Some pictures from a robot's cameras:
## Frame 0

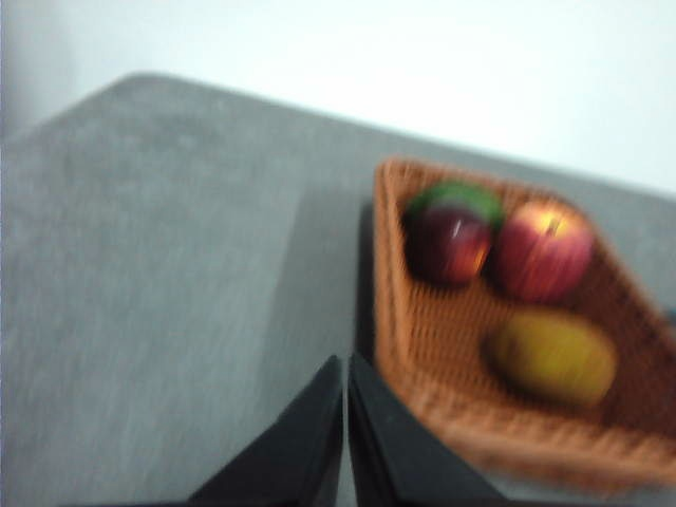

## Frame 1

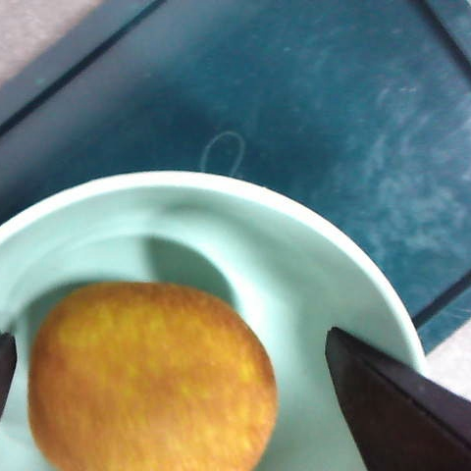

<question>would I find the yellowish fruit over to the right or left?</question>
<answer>Left.</answer>
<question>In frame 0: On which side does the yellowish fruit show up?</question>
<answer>Right.</answer>
